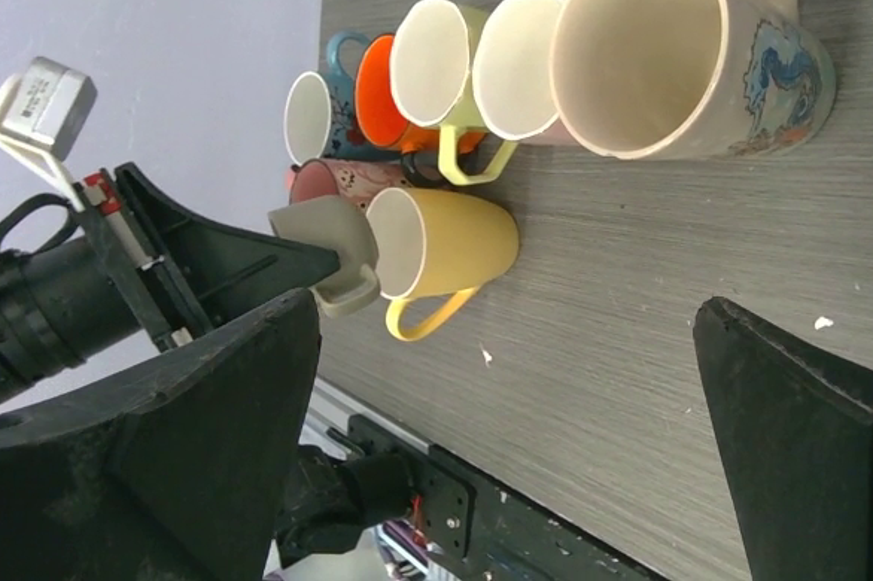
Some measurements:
Question: With pixel rows counted downward from the top edge, which has the larger row number, the cream mug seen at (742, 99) or the yellow cup seen at (444, 233)?
Answer: the yellow cup

Question: Would the centre of the photo get closer to the cream mug if the cream mug were nudged slightly leftward?
Answer: yes

Question: Switching sharp focus from the cream mug to the light blue cup seen at (322, 127), should the focus distance move farther or nearer?
Answer: farther

Question: If the cream mug were shoved to the right across the picture, would it head toward the edge or the middle?
Answer: the edge

Question: Were the two exactly the same model, which would appear bigger in this gripper's view, the cream mug or the light blue cup seen at (322, 127)?
Answer: the cream mug

